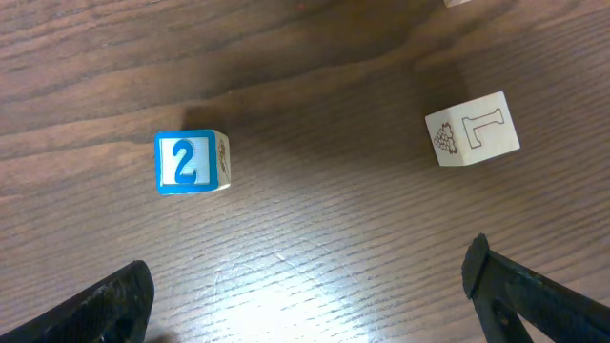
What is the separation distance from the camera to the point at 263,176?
180 mm

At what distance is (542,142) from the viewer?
7.28 inches

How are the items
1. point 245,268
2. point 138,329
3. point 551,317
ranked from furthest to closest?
point 245,268 → point 138,329 → point 551,317

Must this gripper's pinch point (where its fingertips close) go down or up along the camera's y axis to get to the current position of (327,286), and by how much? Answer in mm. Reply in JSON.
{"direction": "down", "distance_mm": 33}

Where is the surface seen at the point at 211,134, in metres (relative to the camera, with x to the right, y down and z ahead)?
(-0.044, -0.017, 0.148)

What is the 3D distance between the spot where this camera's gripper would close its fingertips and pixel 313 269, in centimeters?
8.9

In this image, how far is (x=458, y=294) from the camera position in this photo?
18.2 centimetres

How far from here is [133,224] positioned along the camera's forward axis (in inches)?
6.99

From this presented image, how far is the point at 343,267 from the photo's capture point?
181mm

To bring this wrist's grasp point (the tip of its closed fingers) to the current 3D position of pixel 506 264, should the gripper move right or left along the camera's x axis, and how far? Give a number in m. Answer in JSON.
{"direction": "right", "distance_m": 0.053}

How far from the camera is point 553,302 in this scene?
2.50 inches

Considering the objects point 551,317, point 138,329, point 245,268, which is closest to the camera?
point 551,317

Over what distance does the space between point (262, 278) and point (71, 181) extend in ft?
0.41

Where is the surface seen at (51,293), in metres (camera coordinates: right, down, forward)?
(-0.144, 0.071, 0.176)

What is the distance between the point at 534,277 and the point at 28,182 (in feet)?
0.78

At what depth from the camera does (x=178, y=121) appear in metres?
0.18

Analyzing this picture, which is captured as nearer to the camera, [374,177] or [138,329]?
[138,329]

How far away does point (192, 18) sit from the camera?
179mm

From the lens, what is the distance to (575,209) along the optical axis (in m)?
0.18

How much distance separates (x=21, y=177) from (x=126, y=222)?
0.213ft

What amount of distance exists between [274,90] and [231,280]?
114mm

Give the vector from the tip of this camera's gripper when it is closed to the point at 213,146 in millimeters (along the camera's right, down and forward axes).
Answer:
(-42, -46, 54)

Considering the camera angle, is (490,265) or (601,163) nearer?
(490,265)

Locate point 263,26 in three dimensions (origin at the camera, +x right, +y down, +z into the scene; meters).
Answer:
(-0.023, -0.085, 0.181)

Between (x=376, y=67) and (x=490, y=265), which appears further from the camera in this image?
(x=376, y=67)

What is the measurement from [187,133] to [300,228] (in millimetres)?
81
